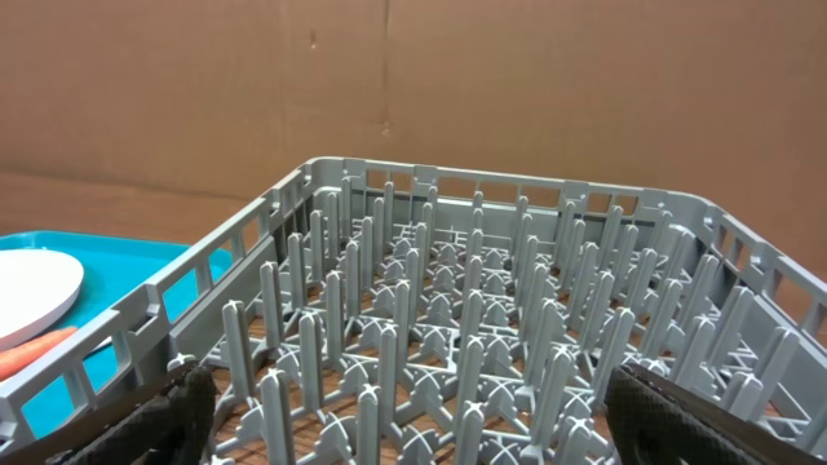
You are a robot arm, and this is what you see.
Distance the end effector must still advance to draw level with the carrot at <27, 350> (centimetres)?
17.7 cm ahead.

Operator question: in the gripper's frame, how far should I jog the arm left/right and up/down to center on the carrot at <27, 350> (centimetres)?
The gripper should go 29.3 cm to the left and 14.4 cm down.

